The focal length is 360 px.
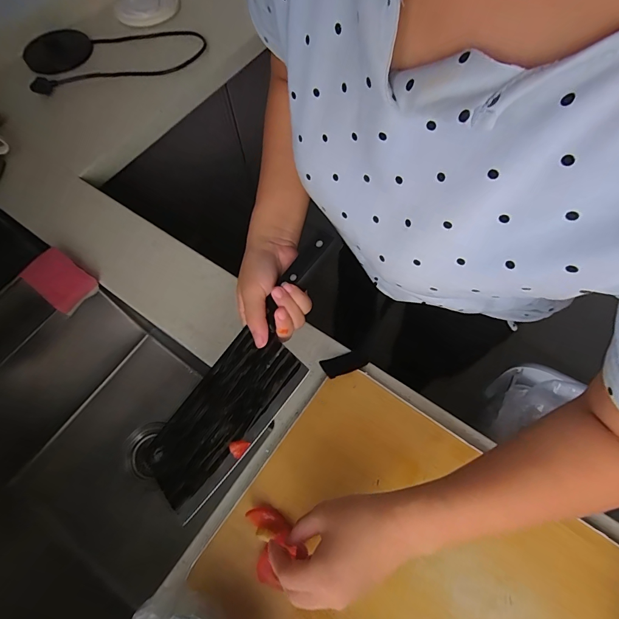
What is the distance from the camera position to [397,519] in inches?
10.95

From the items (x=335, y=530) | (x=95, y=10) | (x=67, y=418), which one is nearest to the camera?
(x=335, y=530)

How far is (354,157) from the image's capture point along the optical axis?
0.239 metres

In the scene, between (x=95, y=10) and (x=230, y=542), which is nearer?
(x=230, y=542)

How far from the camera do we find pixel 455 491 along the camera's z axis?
0.283m

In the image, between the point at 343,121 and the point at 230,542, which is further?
the point at 230,542

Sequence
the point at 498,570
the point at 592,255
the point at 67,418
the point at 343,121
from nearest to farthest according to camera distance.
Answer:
the point at 592,255 < the point at 343,121 < the point at 498,570 < the point at 67,418

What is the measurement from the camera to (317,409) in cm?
43.2

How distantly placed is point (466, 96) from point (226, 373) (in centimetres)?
29.5

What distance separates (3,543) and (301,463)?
1.786 ft

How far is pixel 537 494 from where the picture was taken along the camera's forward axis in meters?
0.261

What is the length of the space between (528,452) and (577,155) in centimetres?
22.4

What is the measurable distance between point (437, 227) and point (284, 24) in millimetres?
174

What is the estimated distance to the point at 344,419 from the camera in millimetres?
427

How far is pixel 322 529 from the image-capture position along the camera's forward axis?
29.0 centimetres

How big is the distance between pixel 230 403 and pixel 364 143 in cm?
25.1

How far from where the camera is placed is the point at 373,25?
0.178 meters

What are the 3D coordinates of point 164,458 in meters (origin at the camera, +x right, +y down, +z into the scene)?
(-0.143, 0.147, 0.353)

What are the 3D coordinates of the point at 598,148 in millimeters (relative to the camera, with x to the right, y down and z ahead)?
(118, -66, 147)

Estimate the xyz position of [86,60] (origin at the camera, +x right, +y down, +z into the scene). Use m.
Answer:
(-0.483, -0.539, 0.776)

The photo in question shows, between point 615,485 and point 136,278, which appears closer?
point 615,485

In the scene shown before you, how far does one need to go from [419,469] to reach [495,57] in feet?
1.218

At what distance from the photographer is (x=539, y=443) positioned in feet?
0.919
